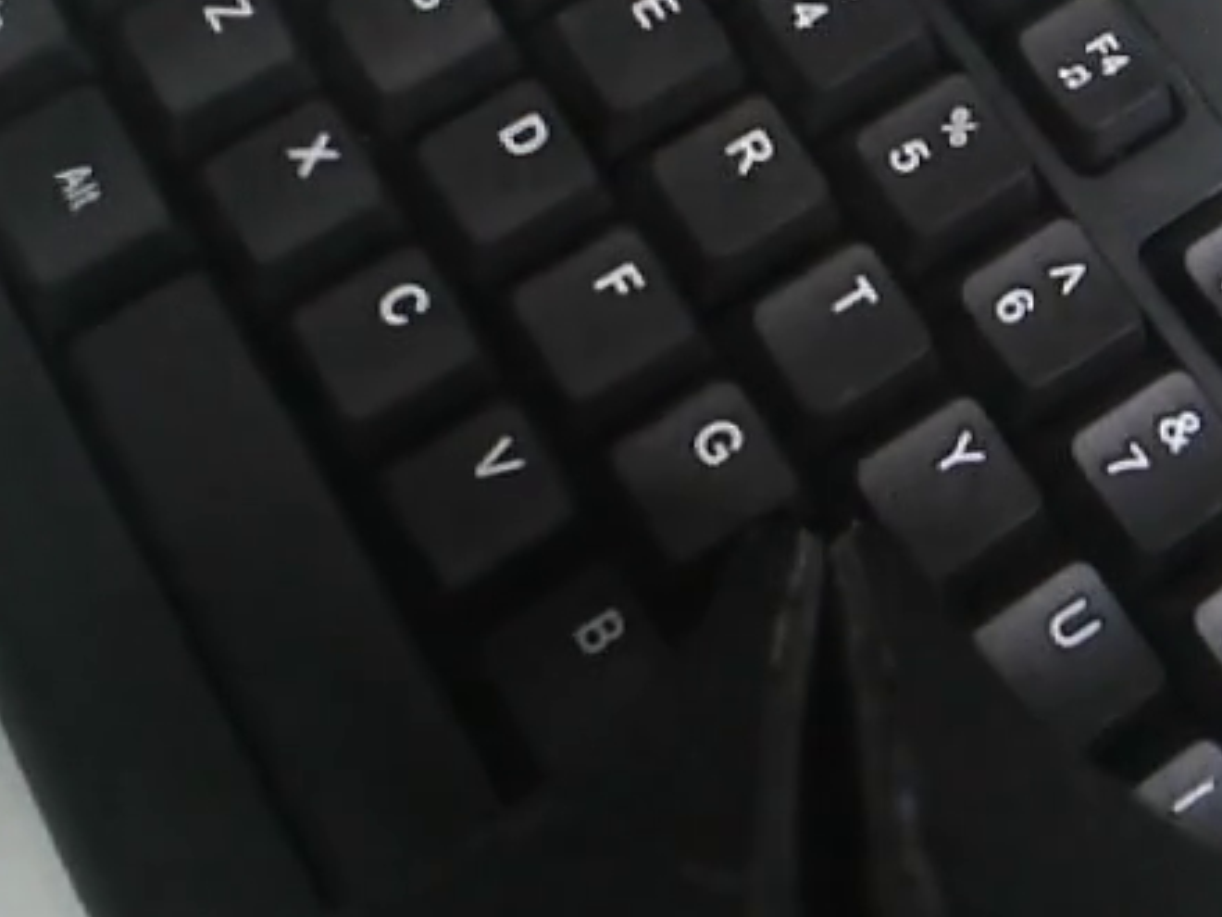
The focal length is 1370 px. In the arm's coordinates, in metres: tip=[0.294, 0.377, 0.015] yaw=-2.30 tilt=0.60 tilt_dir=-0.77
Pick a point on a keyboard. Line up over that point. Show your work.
Keyboard: pixel (520, 148)
Spot straight below the gripper: (821, 698)
Error right in the picture: about -0.031 m
Error up in the picture: about 0.053 m
Picture right, in the arm's axes = (cos(yaw), sin(yaw)) = (cos(-2.30), sin(-2.30)) = (-0.666, -0.746)
Picture up, in the arm's axes = (-sin(yaw), cos(yaw)) = (0.746, -0.666)
Move = error right * picture right + error up * picture up = -0.031 * (-0.666, -0.746) + 0.053 * (0.746, -0.666) = (0.060, -0.012) m
New position = tip + move = (0.294, 0.377) + (0.060, -0.012) = (0.354, 0.365) m
Distance to move = sqrt(0.060^2 + (-0.012)^2) = 0.061 m
Lined up already (within 0.02 m)? 0.061 >= 0.02, so no
